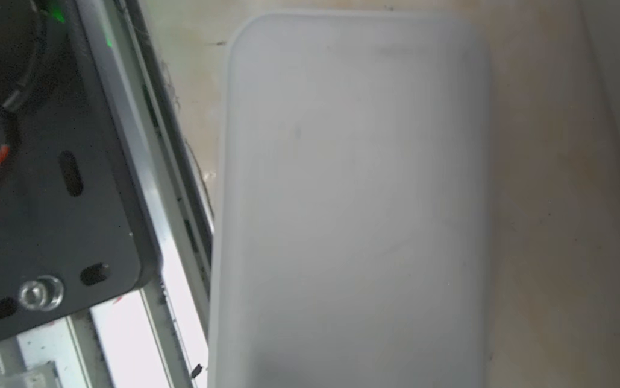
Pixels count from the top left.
Input: Tell me the distance from the viewpoint to the spot at x=332, y=362.
A. 14 centimetres
B. 3 centimetres
C. 9 centimetres
D. 5 centimetres
Output: A.
Input: Which one's further back, the spot at x=594, y=96 or the spot at x=91, y=27?
A. the spot at x=594, y=96
B. the spot at x=91, y=27
Output: B.
Input: what is distance of the spot at x=118, y=227 to the camera
A. 45 centimetres
B. 16 centimetres
C. 9 centimetres
D. 27 centimetres
Output: B.
Input: Is the spot at x=143, y=174 in excess of 7.5 centimetres from the lens?
A. No
B. Yes
Output: B.
Input: How far from the camera would you say the spot at x=520, y=234 is?
A. 10 centimetres
B. 7 centimetres
C. 14 centimetres
Output: C.
Input: How far from the spot at x=332, y=362 is the spot at x=206, y=385?
A. 4 centimetres
B. 9 centimetres
Output: A.
Input: the depth at the spot at x=206, y=385?
A. 14 centimetres
B. 37 centimetres
C. 23 centimetres
Output: A.
